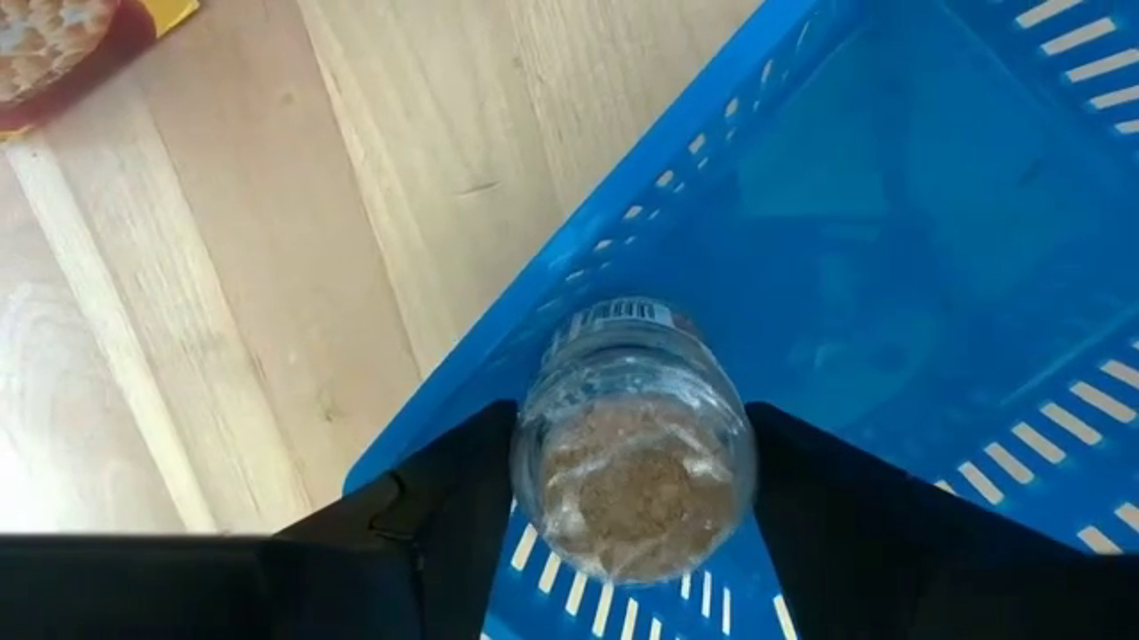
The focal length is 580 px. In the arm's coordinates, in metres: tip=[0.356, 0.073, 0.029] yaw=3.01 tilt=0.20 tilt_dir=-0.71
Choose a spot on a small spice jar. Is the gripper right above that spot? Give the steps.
Small spice jar: at (634, 443)
Going straight down, the gripper lands at: (628, 426)
Error right in the picture ≈ 0.003 m
Error up in the picture ≈ 0.009 m (as if seen from straight overhead; perspective puts the point's pixel below the landing spot)
Picture right, in the arm's axes = (cos(yaw), sin(yaw)) = (cos(3.01), sin(3.01)) = (-0.991, 0.131)
Picture up, in the arm's axes = (-sin(yaw), cos(yaw)) = (-0.131, -0.991)
Move = error right · picture right + error up · picture up = 0.003 · (-0.991, 0.131) + 0.009 · (-0.131, -0.991) = (-0.004, -0.009) m
Target = tip + move = (0.356, 0.073) + (-0.004, -0.009) = (0.352, 0.064) m
Distance to move = √((-0.004)² + (-0.009)²) = 0.010 m
Lined up (within 0.02 m)? 0.010 < 0.02, so yes
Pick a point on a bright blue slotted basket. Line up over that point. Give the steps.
Bright blue slotted basket: at (872, 196)
Going straight down, the gripper lands at: (628, 426)
Error right in the picture ≈ 0.049 m
Error up in the picture ≈ 0.042 m
Picture right, in the arm's axes = (cos(yaw), sin(yaw)) = (cos(3.01), sin(3.01)) = (-0.991, 0.131)
Picture up, in the arm's axes = (-sin(yaw), cos(yaw)) = (-0.131, -0.991)
Move = error right · picture right + error up · picture up = 0.049 · (-0.991, 0.131) + 0.042 · (-0.131, -0.991) = (-0.054, -0.035) m
Target = tip + move = (0.356, 0.073) + (-0.054, -0.035) = (0.302, 0.038) m
Distance to move = √((-0.054)² + (-0.035)²) = 0.064 m
Lined up already (within 0.02 m)? 0.064 ≥ 0.02, so no
